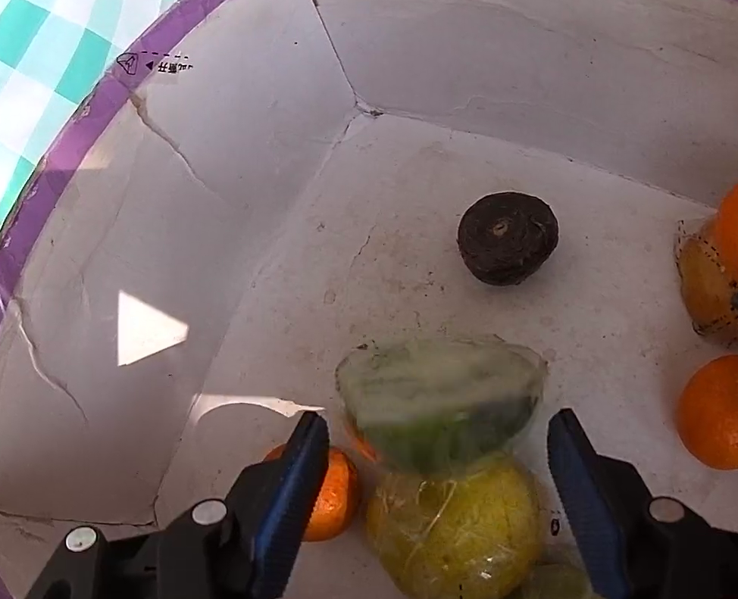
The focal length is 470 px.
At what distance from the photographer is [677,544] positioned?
0.058 m

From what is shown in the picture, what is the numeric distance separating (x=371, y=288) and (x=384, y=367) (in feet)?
0.285

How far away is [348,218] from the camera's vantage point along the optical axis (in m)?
0.215

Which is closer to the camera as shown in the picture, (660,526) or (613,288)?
(660,526)

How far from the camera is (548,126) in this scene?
186 millimetres

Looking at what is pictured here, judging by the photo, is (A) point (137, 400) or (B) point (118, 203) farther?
(A) point (137, 400)

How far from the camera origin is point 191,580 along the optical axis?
0.061 meters

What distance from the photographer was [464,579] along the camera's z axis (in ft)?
0.371

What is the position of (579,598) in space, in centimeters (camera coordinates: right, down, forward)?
(6.1, 9.3, 11.2)

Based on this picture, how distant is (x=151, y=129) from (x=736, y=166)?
229mm

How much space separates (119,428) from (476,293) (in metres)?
0.159

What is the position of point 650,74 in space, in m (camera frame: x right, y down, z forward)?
(0.099, -0.084, 0.133)

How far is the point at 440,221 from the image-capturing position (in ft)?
0.662

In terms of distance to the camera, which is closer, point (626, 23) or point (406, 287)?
point (626, 23)

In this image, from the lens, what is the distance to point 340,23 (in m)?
0.182

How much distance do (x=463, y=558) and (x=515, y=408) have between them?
49mm

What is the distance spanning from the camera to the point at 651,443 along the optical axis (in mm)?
143

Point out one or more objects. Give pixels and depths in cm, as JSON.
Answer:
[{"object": "dark round fruit", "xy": [507, 248], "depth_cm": 16.5}, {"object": "wrapped yellow fruit", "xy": [454, 539], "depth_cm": 11.8}]
